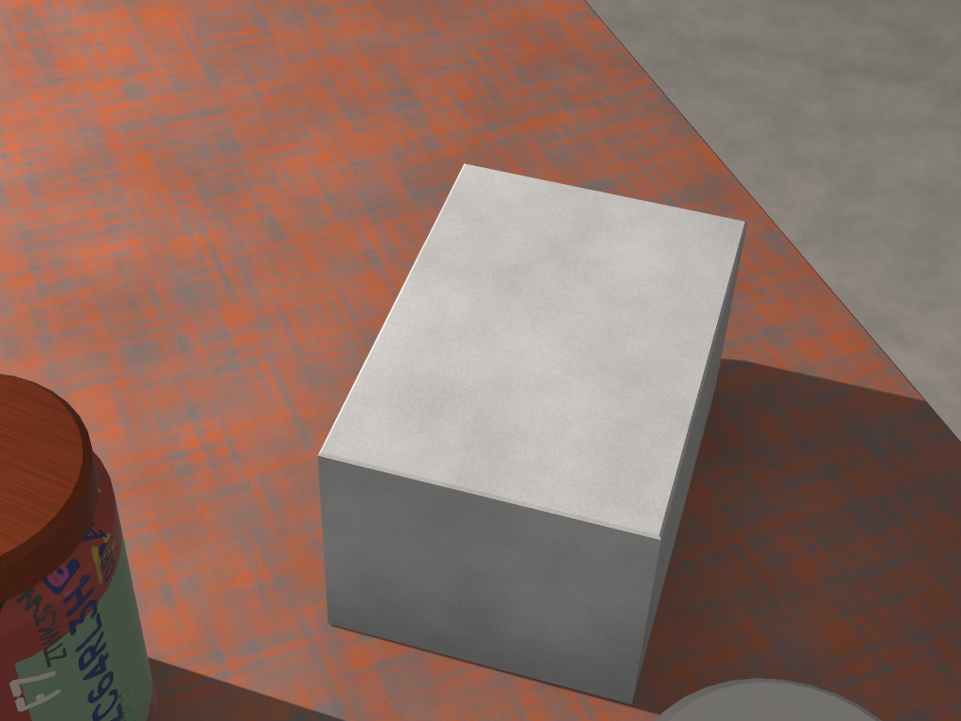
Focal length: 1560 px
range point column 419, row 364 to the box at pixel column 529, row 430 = 4.0 centimetres.
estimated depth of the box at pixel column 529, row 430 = 43.2 centimetres.
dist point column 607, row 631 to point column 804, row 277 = 21.4 centimetres.
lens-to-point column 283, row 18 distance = 72.0 centimetres.
